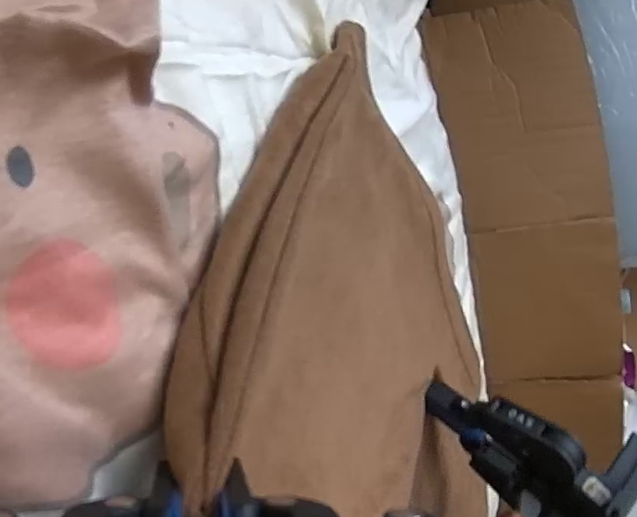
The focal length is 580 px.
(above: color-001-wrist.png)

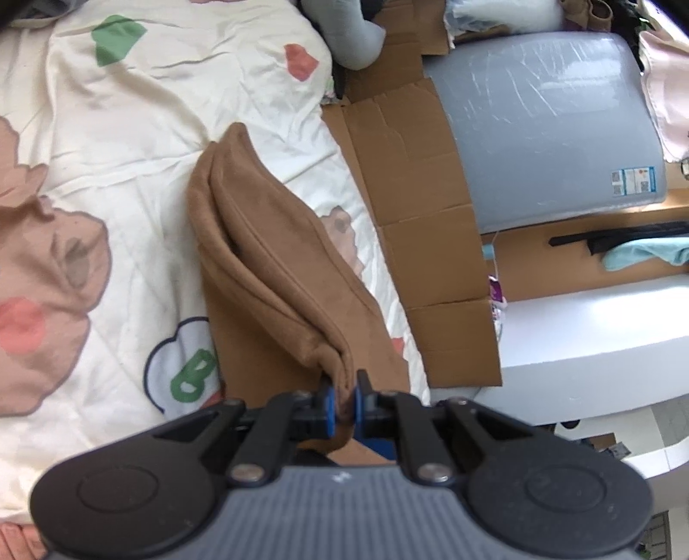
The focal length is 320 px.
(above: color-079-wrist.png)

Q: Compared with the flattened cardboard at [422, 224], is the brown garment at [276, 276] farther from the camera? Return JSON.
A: {"result": false}
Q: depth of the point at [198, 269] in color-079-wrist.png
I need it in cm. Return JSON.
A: {"result_cm": 23.1}
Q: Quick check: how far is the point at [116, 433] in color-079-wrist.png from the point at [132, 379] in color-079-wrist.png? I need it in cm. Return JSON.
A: {"result_cm": 3.9}
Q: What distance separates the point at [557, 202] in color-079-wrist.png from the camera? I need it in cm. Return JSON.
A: {"result_cm": 55.8}
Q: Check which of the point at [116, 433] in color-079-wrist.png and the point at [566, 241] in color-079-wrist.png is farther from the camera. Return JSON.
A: {"result": "point at [566, 241] in color-079-wrist.png"}
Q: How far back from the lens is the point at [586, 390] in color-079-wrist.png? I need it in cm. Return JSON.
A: {"result_cm": 59.1}
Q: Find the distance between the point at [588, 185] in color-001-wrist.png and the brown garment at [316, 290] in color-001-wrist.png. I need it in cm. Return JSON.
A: {"result_cm": 52.0}
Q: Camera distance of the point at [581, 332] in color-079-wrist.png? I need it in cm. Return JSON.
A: {"result_cm": 64.9}
